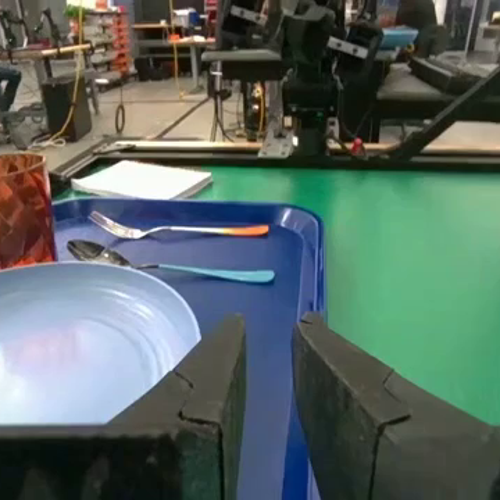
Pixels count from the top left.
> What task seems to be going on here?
The robot seems to be setting or clearing tableware on a tray.
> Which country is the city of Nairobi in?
Nairobi is in Kenya.
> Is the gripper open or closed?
The gripper is open, with a gap between its two fingers.
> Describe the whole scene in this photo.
A blue tray sits on a green surface, holding a light blue plate, a fork with an orange handle and a spoon with a teal handle. A reddish, patterned cup is at the left edge, and a white stack that looks like napkins or paper lies beyond the tray. Dark gripper fingers reach in from the bottom, and a cluttered workshop fills the background.
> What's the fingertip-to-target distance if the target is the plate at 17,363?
Around 11.4 in
